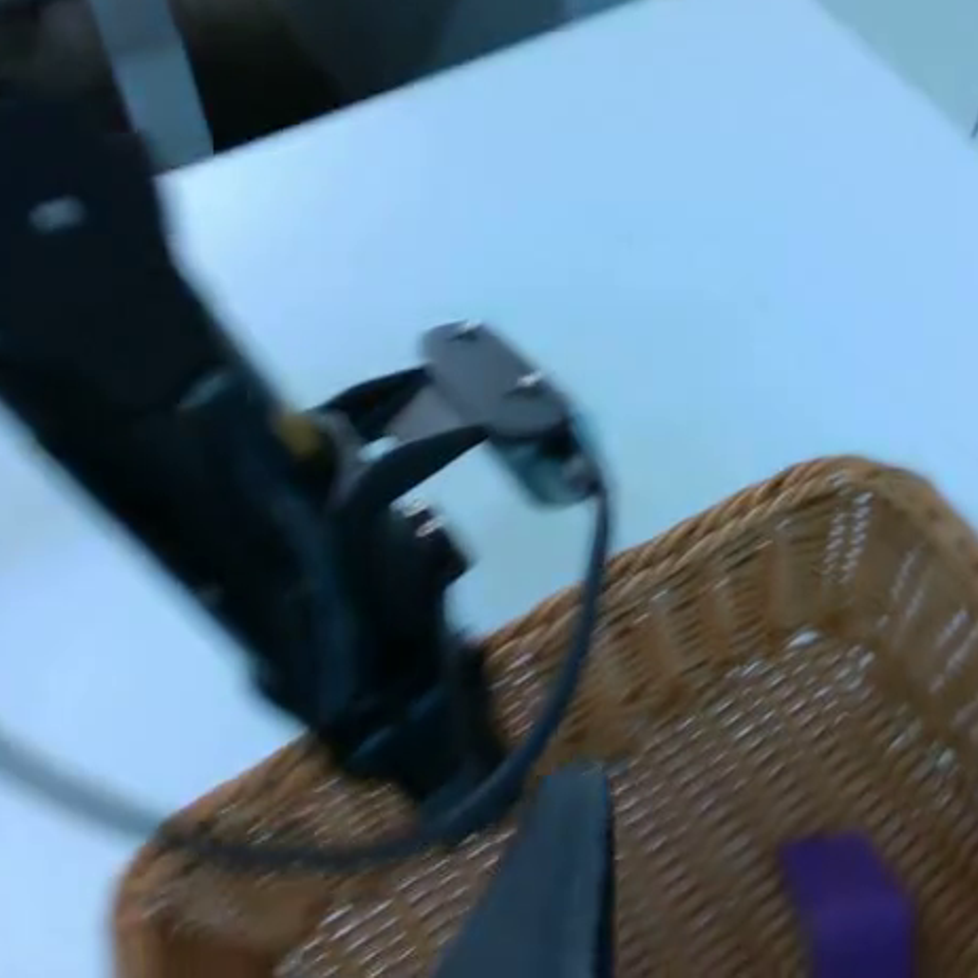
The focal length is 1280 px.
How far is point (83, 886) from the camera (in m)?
0.52
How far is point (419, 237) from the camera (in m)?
0.73
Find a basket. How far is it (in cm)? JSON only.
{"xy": [822, 660], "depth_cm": 56.1}
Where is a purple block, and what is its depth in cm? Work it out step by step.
Pixel: (854, 913)
Edge pixels: (794, 908), (911, 904)
Size in the image = √((911 − 794)² + (908 − 904)²) = 117 px
Physical size ≈ 4.2 cm
Distance from the camera = focal length × physical size ÷ size in the image = 1280 × 4.2 ÷ 117 = 45.9 cm
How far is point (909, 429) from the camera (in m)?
0.66
